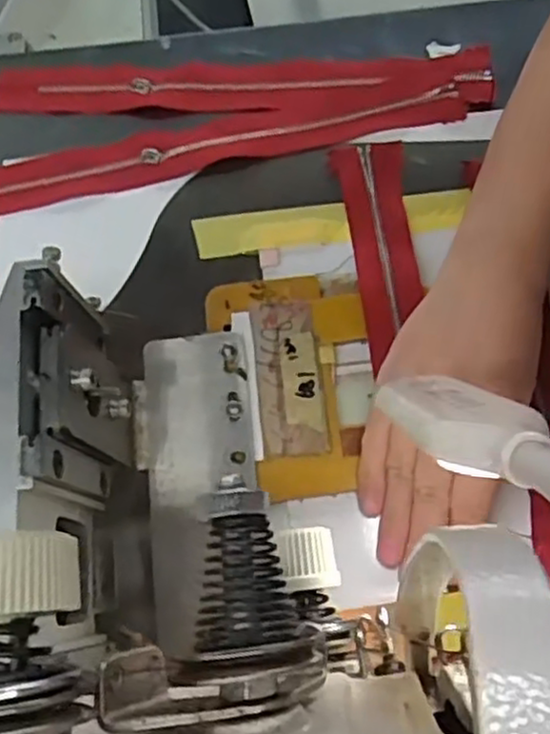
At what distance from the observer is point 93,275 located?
1.270 feet

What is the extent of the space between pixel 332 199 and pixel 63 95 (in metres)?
0.178

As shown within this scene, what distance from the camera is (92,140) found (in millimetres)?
418

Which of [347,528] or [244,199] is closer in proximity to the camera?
[347,528]

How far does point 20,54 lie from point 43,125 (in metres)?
0.060

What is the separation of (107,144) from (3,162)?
0.061 metres

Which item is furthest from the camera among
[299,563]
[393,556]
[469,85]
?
[469,85]

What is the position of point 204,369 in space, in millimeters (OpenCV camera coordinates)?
(-35, 1, 357)

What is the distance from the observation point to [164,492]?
34.3 cm

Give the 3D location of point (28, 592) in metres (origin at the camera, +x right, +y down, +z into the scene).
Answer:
(-0.034, 0.031, 0.102)

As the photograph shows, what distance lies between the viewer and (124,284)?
0.390 m

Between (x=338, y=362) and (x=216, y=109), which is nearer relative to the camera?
(x=338, y=362)

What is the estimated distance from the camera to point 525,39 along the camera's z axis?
1.324ft

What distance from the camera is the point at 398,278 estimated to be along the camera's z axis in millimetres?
364

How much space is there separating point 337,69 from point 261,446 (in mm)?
230

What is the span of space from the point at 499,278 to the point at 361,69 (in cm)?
17.3

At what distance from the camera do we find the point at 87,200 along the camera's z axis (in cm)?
40.4

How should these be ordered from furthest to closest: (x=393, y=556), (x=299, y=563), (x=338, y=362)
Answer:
(x=338, y=362)
(x=393, y=556)
(x=299, y=563)

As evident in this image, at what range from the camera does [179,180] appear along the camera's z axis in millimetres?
400

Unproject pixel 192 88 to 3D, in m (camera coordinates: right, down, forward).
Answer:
(-0.048, -0.166, 0.421)

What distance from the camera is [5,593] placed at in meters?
0.101

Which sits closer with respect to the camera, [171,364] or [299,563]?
[299,563]

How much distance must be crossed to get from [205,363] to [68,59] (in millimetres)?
224
